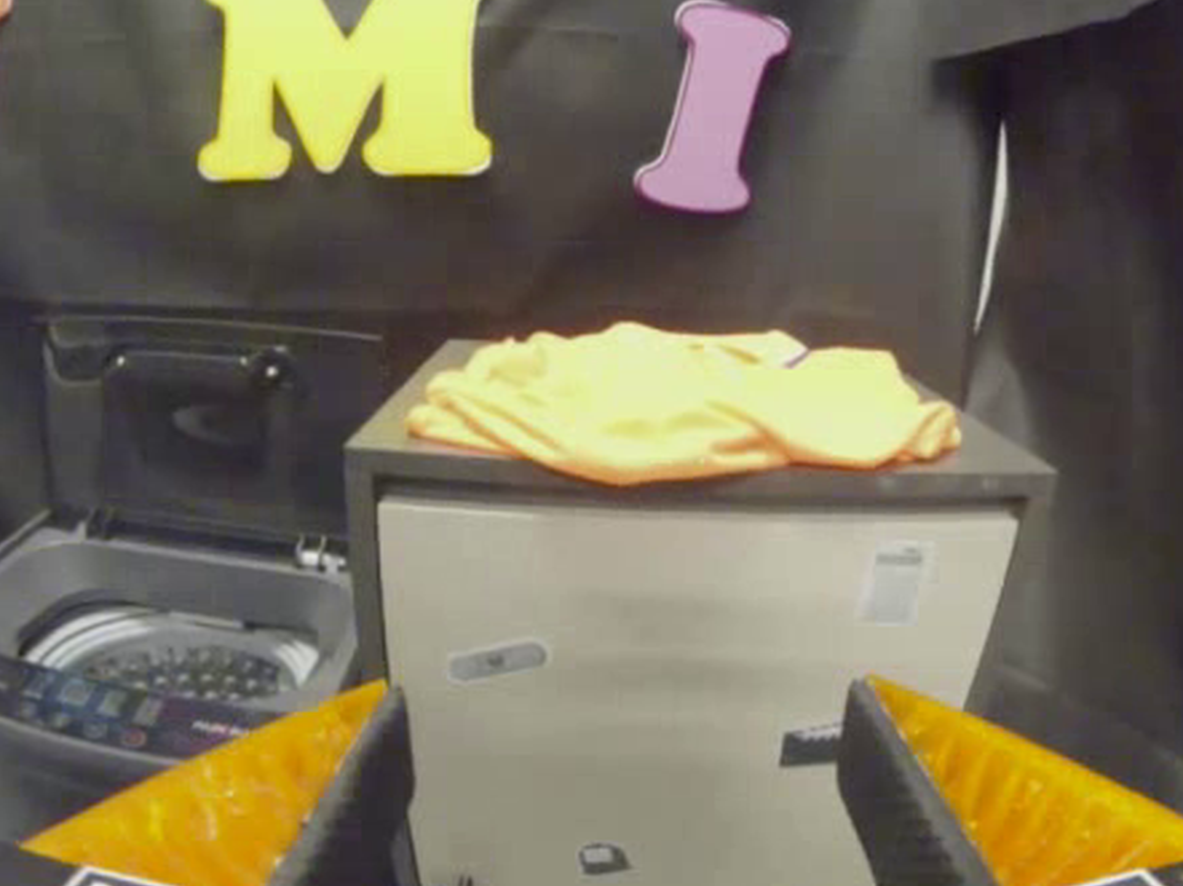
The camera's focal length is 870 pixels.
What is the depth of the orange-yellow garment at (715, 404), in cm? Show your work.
True size ≈ 29.6 cm
Edge pixels: (421, 404), (943, 404)
Size in pixels = 943 − 421 = 522 px
Distance from the camera = focal length × true size ÷ size in pixels = 870 × 29.6 ÷ 522 = 49.3 cm
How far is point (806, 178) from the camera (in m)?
1.015
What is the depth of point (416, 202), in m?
0.976
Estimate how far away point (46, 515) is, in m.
0.684
